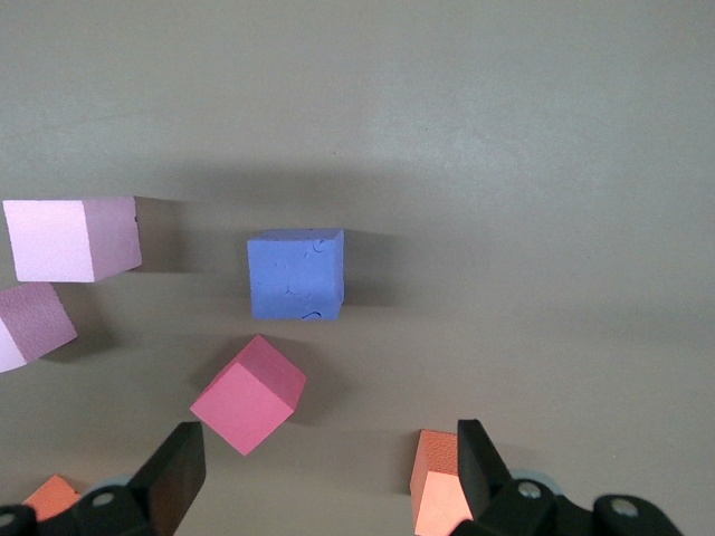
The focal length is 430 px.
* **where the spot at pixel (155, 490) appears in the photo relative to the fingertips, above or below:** below
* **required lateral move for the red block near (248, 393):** left
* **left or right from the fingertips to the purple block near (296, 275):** left
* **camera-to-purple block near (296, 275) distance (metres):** 0.31
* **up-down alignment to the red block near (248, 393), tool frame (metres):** down 0.05
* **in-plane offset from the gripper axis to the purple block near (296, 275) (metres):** left 0.03 and up 0.04
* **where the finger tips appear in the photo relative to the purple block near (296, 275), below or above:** below
